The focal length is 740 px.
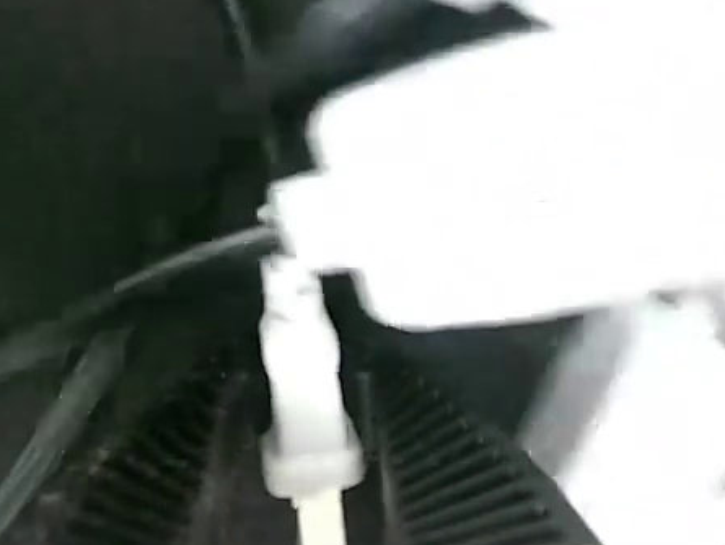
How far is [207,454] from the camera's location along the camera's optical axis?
0.098 metres

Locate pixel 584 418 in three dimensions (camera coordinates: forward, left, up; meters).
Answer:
(0.110, -0.032, -0.021)

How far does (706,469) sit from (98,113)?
0.326 feet

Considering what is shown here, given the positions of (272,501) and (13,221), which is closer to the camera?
(13,221)

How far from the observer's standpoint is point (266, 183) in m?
0.105

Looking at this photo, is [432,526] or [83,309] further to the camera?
[83,309]

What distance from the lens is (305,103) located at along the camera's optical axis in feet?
0.328

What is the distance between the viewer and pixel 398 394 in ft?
0.369

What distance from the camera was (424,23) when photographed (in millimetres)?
95

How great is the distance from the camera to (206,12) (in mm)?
94

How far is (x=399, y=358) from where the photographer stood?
11.9 centimetres

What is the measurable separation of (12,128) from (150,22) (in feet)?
0.083

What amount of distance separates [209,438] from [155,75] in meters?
0.049

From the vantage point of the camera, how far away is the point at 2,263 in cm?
11.1

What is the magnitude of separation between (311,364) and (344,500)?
0.038 m

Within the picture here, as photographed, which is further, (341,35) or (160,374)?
(160,374)

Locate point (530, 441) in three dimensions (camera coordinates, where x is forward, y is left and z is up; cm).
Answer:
(12.2, -2.7, -2.7)

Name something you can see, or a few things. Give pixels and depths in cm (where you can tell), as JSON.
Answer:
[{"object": "white plug", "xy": [302, 439], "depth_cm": 11.0}, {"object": "black cord", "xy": [25, 341]}, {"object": "blurred white block", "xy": [561, 170]}]
